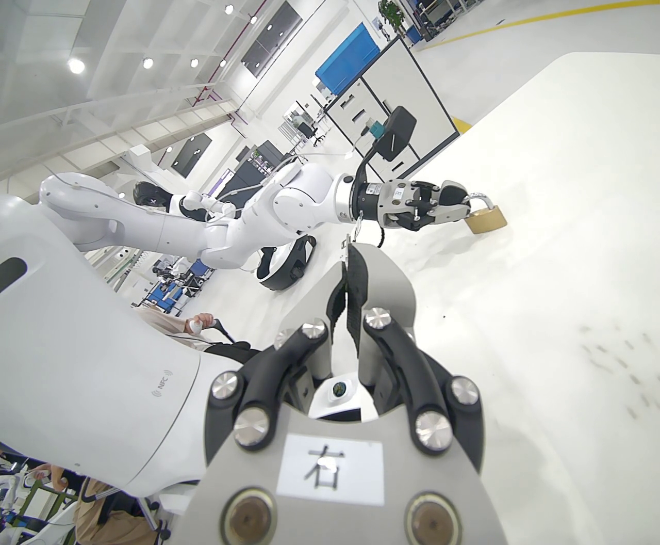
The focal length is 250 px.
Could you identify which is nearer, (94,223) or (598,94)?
(598,94)

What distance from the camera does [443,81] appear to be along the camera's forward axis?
344.0cm

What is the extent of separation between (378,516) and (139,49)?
222.65 inches

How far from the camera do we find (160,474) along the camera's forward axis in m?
0.302

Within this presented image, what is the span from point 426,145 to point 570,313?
7.799ft

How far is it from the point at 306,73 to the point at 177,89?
2842 millimetres

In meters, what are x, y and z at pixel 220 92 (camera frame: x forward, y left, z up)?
(5.845, 2.922, 4.173)

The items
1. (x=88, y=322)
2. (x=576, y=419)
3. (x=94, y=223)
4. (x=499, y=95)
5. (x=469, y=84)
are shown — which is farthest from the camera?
(x=469, y=84)

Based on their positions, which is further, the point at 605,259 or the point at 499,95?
the point at 499,95

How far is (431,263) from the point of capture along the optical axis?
0.389m

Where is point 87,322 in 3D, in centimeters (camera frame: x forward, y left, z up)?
(29.3, 32.9, -8.1)

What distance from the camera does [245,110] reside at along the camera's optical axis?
19.511ft

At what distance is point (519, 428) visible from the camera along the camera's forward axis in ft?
0.642

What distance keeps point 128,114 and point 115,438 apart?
604.4 centimetres

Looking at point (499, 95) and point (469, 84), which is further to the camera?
point (469, 84)

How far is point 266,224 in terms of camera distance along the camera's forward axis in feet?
1.413

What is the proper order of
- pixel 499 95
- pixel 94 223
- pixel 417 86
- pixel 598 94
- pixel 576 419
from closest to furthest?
pixel 576 419 → pixel 598 94 → pixel 94 223 → pixel 417 86 → pixel 499 95

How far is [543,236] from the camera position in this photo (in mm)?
278

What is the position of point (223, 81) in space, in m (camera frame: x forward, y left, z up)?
(5.764, 2.831, 4.395)

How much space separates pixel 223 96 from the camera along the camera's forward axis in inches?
232.27

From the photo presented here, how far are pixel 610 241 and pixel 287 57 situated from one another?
7071 millimetres

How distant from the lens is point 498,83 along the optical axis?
229.3 centimetres

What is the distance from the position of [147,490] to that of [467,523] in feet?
1.579
